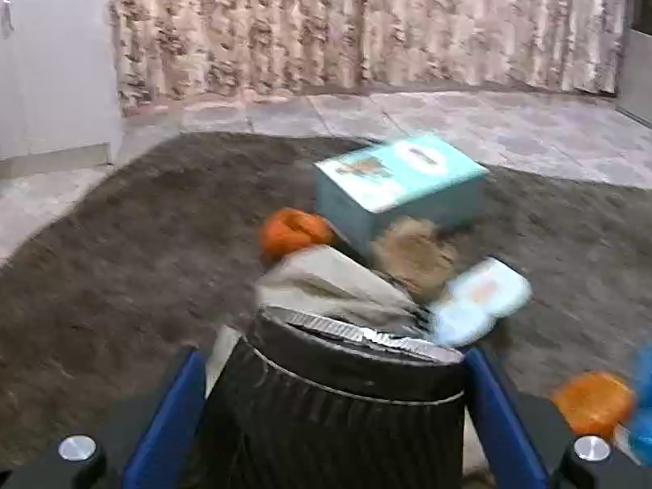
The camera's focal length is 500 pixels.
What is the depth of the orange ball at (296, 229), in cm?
34.5
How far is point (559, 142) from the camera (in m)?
2.019
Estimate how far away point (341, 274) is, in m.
0.285
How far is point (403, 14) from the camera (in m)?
2.321
